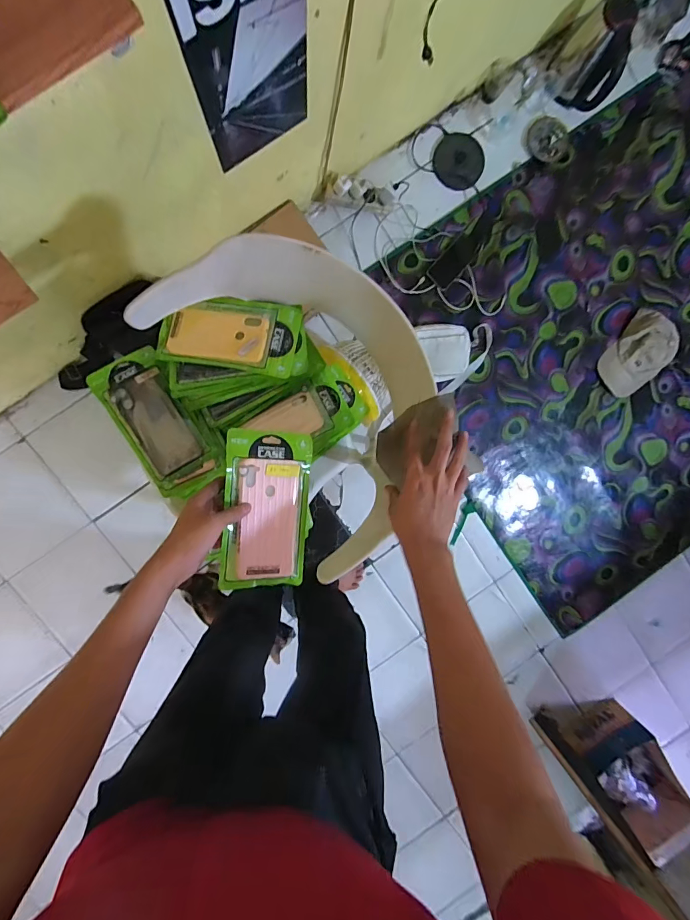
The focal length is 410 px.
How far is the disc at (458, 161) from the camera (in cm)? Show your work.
Edges: (458, 132), (458, 191)
Actual size ≈ 17.3 cm
Size in the image = 191 − 132 = 59 px
Distance = focal length × actual size ÷ size in the image = 410 × 17.3 ÷ 59 = 120.2 cm
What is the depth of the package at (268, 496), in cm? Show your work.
Edges: (271, 432), (262, 586)
Actual size ≈ 20.6 cm
Size in the image = √((271 − 262)² + (586 − 432)²) = 154 px
Distance = focal length × actual size ÷ size in the image = 410 × 20.6 ÷ 154 = 54.8 cm
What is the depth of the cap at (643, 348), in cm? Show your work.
Edges: (670, 319), (609, 392)
Actual size ≈ 29.7 cm
Size in the image = √((670 − 609)² + (392 − 319)²) = 95 px
Distance = focal length × actual size ÷ size in the image = 410 × 29.7 ÷ 95 = 128.2 cm
